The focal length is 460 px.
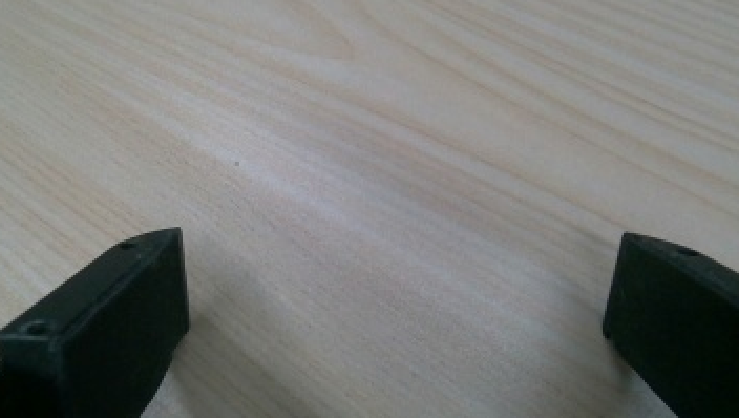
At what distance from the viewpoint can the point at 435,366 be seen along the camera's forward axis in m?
0.095

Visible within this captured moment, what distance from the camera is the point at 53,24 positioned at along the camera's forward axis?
138 mm

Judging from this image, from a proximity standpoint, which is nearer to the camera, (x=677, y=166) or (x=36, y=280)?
(x=36, y=280)

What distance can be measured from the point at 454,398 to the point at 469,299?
0.069ft

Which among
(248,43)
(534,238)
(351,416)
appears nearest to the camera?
(351,416)

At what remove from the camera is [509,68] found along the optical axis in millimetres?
135

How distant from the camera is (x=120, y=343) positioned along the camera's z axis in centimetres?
6.1

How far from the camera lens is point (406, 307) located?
100 mm

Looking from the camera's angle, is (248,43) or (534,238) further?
(248,43)

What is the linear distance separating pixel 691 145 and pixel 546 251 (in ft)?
0.176

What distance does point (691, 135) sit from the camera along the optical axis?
4.94 inches

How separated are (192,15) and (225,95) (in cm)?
3.6

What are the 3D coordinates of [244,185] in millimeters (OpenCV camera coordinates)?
(-31, -6, 113)

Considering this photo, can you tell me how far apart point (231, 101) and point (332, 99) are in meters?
0.028

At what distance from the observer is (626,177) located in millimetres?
118

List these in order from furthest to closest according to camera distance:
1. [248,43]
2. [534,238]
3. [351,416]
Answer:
[248,43]
[534,238]
[351,416]

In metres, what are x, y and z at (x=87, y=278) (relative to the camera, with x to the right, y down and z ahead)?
(-0.040, 0.010, 0.062)

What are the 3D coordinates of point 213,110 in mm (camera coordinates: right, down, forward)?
(-43, -27, 124)

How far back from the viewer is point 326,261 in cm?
10.5

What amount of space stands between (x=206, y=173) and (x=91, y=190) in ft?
0.095

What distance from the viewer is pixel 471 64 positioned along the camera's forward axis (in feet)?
0.445

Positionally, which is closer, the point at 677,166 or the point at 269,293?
the point at 269,293

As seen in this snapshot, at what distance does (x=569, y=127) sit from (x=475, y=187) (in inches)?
1.34
